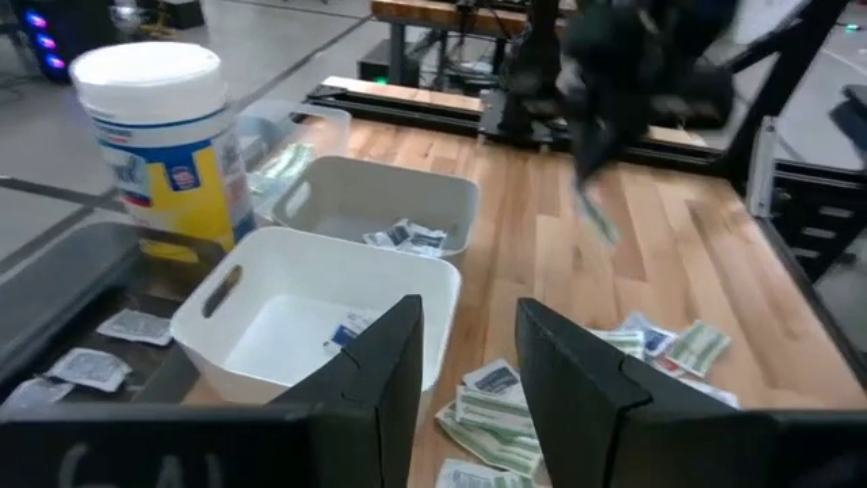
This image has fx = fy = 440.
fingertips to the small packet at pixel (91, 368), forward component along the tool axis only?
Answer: Approximately 0.199 m.
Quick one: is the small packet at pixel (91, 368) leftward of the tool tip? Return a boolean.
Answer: True
